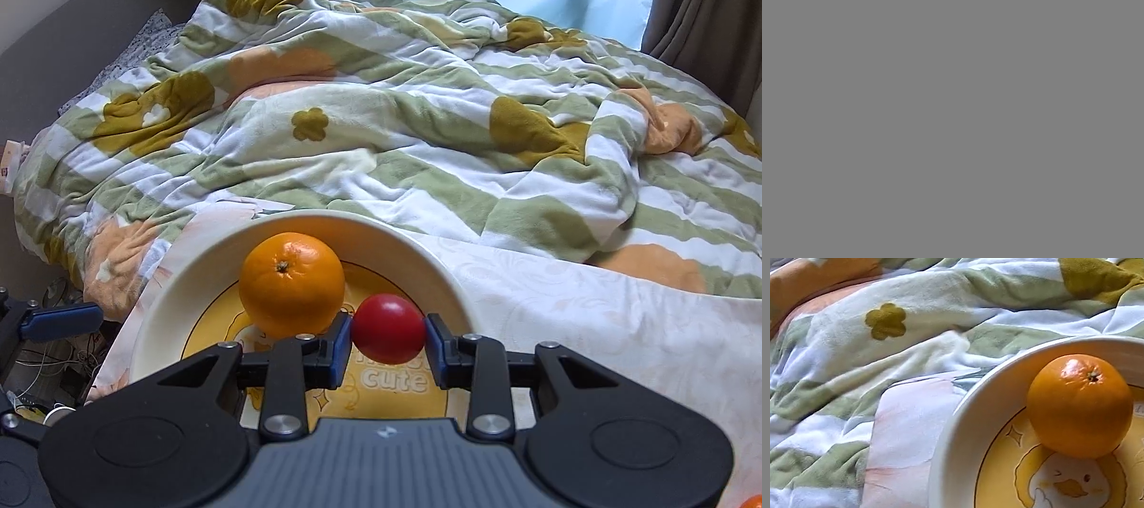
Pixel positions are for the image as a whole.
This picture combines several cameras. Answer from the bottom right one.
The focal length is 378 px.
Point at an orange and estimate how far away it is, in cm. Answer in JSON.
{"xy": [1080, 404], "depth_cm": 17.9}
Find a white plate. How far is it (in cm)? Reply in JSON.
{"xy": [949, 480], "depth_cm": 18.3}
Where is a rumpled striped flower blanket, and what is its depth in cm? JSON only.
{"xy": [888, 288], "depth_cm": 57.0}
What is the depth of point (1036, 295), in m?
0.58
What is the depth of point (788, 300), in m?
0.61
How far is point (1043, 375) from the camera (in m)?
0.19
